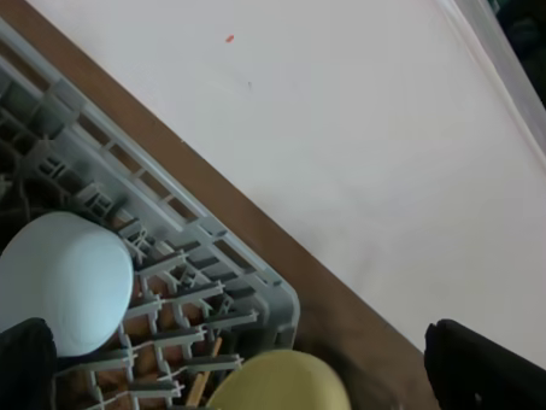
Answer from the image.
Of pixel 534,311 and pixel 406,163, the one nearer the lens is pixel 406,163.
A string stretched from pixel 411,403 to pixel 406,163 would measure 519 millimeters.
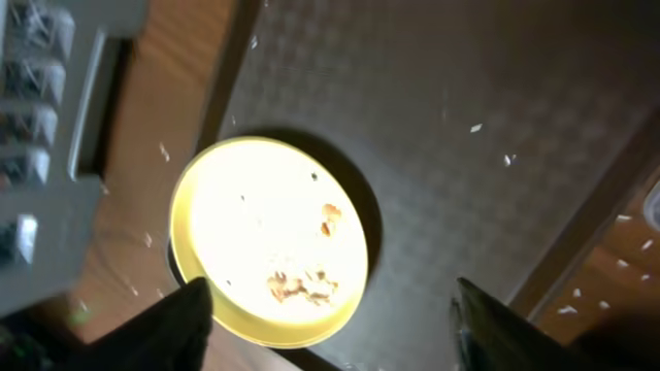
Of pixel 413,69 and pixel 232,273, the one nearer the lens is pixel 413,69.
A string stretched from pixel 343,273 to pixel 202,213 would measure 144 millimeters.
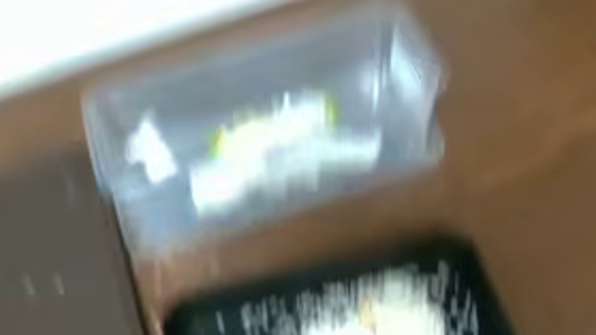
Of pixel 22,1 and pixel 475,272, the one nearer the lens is pixel 475,272.
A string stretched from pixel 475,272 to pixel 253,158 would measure 225 millimeters.
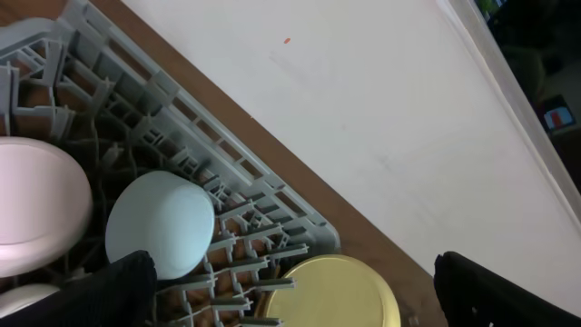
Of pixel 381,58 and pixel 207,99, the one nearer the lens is pixel 381,58.
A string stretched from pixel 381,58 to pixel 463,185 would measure 310 millimeters.
